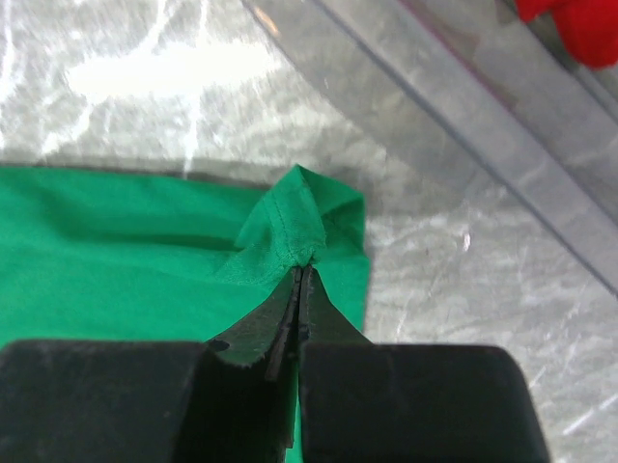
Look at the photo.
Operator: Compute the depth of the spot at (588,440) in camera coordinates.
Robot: 0.246 metres
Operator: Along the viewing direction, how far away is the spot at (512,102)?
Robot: 0.176 metres
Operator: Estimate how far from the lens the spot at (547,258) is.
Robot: 0.203 metres
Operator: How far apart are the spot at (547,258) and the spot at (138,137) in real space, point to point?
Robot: 0.228 metres
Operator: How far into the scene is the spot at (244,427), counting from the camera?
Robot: 0.053 metres
